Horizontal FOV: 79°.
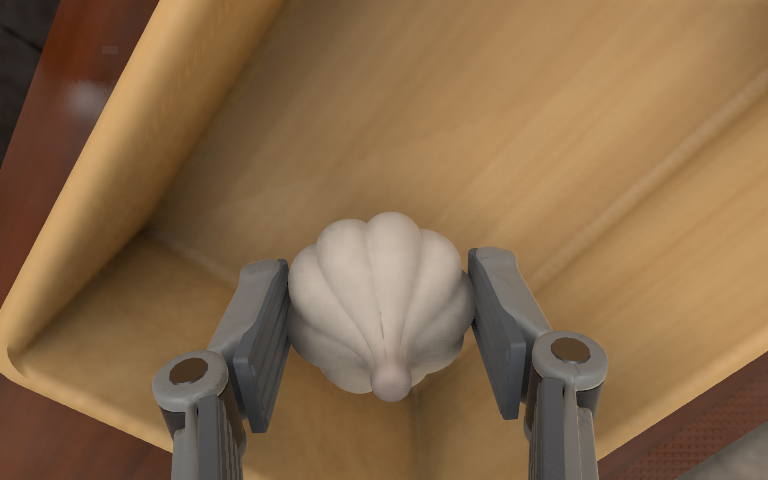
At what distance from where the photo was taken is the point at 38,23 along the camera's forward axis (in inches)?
38.23

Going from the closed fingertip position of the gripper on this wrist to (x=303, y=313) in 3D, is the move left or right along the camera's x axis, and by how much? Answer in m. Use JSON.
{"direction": "left", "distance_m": 0.020}

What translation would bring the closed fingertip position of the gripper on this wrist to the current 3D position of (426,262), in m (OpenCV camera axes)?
(0.012, -0.014, -0.013)

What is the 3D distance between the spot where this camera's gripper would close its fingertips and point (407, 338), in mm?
22

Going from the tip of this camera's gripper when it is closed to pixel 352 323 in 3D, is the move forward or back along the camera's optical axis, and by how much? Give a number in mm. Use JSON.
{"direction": "back", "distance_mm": 19}

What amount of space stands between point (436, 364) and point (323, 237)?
0.047 m

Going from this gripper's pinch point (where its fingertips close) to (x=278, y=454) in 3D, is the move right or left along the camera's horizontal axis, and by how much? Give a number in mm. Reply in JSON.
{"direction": "left", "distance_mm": 33}

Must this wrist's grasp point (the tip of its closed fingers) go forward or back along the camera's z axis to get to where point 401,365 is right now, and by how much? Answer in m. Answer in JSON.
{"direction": "back", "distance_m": 0.028}

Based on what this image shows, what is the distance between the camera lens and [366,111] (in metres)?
0.166

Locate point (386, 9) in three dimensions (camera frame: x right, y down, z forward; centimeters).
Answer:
(0.1, -7.4, 15.0)

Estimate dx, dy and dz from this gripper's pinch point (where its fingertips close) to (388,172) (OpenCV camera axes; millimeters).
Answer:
(3, -46, 42)

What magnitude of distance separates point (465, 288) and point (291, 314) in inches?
1.95

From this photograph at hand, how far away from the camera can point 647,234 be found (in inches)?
6.55

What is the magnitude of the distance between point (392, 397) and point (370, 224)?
4.5cm

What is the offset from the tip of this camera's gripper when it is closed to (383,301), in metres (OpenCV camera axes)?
(0.001, -0.005, -0.020)

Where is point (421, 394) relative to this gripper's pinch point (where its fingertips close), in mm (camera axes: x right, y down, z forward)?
(19, 54, 89)

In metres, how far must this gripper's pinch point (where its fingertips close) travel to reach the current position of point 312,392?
0.068

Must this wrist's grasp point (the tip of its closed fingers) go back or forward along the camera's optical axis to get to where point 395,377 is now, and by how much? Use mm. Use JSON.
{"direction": "back", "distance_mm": 30}

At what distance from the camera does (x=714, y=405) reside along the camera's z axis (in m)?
0.249

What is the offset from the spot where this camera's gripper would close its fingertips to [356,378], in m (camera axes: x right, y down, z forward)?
(-0.006, 0.017, -0.010)
